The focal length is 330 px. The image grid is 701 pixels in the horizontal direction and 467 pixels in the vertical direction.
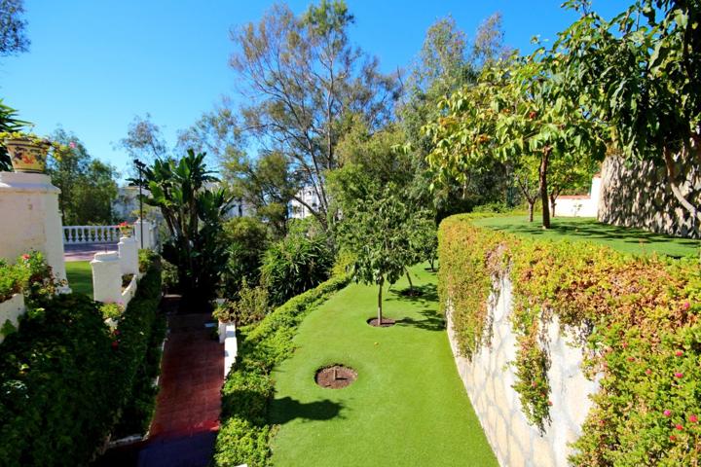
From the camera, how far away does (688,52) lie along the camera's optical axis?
2.93 m

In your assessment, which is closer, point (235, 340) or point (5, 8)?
point (235, 340)

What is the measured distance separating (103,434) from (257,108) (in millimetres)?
22303

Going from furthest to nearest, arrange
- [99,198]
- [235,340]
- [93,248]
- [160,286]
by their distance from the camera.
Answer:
[99,198] → [93,248] → [160,286] → [235,340]

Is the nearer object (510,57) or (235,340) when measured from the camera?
(510,57)

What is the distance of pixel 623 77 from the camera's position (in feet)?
9.52

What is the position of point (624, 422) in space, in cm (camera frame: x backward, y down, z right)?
(-207, 118, 171)

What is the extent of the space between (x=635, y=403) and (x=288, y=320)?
8.26 m

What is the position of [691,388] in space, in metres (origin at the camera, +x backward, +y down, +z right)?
(-1.64, 0.77, 1.68)

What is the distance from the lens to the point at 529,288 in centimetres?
321

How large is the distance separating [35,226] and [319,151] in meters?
21.9

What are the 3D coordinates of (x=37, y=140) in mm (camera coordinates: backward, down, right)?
(-5312, -1483, -4993)

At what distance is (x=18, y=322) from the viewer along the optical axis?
4055mm

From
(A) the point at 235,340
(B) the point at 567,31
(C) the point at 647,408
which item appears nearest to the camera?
(C) the point at 647,408

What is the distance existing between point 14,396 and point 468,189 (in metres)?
17.4

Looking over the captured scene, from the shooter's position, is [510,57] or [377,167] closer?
[510,57]

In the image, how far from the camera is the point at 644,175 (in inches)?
230

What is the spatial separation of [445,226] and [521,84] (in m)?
4.19

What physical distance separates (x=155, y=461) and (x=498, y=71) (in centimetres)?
800

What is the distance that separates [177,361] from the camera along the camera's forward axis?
27.6 ft

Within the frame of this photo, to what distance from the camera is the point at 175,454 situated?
5.07m

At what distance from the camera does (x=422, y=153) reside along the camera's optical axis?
16.0 meters

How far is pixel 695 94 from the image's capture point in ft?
9.45
